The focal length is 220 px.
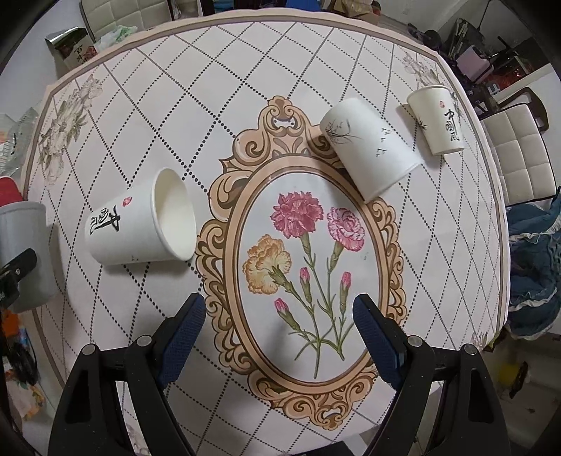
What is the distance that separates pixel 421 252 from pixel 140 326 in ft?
1.06

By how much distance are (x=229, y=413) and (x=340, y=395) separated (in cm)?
13.1

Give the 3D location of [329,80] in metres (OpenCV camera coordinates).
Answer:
(0.063, -0.198, 0.215)

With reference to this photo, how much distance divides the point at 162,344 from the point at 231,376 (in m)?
0.16

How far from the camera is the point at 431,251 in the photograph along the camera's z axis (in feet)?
0.73

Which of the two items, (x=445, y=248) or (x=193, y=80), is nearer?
(x=193, y=80)

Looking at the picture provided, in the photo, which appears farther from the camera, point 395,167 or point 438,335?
point 438,335

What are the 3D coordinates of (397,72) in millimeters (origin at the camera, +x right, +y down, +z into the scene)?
(194, -272, 235)

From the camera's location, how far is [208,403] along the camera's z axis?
0.587ft

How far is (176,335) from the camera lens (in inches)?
2.70

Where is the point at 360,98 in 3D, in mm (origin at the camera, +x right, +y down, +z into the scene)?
(103, -177, 219)

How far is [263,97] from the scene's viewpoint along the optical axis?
202 millimetres

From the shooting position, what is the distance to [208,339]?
0.605 feet

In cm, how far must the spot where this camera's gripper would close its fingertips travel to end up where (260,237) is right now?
7.7

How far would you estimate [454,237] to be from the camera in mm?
231

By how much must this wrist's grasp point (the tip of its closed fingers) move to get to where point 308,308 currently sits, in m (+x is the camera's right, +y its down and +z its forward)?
(0.027, 0.030, 0.069)

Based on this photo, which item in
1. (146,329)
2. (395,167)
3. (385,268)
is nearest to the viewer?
(395,167)

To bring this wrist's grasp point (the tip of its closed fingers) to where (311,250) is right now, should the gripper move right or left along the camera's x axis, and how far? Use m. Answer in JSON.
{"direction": "right", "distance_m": 0.029}

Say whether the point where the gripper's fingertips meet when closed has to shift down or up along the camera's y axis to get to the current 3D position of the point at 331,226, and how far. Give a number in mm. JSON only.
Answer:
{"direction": "up", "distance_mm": 48}

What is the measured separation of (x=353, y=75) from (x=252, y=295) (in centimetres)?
30.3

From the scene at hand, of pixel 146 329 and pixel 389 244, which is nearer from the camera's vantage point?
pixel 146 329

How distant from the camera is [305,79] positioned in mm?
210

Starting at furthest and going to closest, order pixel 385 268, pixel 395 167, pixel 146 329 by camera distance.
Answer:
pixel 385 268 > pixel 146 329 > pixel 395 167

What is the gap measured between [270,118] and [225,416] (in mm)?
334

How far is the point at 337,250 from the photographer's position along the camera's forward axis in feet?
0.67

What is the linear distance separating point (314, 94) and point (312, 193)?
12.5 centimetres

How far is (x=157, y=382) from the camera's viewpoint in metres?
0.05
